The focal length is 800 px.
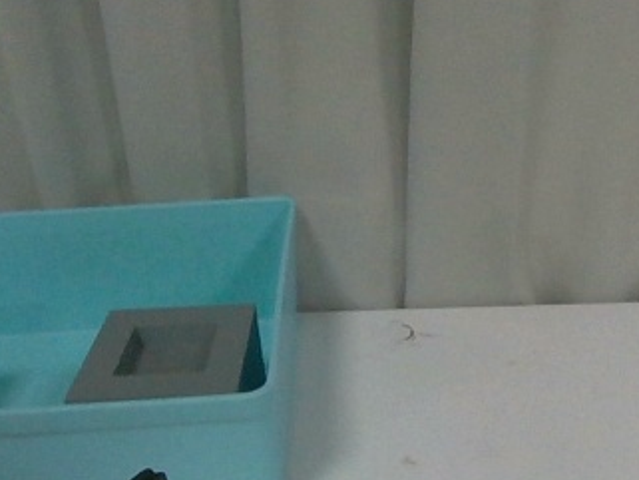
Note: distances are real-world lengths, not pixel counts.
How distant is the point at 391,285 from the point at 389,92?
155 millimetres

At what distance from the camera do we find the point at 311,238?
1.954ft

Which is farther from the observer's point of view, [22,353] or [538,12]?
[22,353]

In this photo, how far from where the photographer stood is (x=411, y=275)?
607 millimetres

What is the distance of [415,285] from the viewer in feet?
2.001

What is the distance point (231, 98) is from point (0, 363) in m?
0.255

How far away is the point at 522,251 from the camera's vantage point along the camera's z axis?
0.586 m

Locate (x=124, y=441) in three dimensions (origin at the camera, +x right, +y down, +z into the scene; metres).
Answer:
(-0.093, 0.097, 0.386)

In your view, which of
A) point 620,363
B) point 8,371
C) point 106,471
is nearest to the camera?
point 106,471

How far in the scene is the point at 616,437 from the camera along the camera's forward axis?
470 millimetres

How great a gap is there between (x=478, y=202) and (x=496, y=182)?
0.020 metres

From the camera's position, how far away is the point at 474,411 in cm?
50.3

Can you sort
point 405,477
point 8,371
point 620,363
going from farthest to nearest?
point 8,371 > point 620,363 > point 405,477

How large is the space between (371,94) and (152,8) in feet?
0.484

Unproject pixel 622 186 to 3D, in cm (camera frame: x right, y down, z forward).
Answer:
(22.0, -3.9, 56.1)

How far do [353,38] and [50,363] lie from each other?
1.028 feet

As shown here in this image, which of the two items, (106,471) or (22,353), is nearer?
(106,471)

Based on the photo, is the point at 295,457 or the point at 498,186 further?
the point at 498,186

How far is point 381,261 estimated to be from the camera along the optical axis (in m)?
0.605

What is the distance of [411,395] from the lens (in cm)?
52.1

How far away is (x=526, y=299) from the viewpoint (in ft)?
2.001

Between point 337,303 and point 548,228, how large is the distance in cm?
17.3

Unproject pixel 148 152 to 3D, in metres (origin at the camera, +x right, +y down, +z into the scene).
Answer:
(-0.117, -0.060, 0.568)
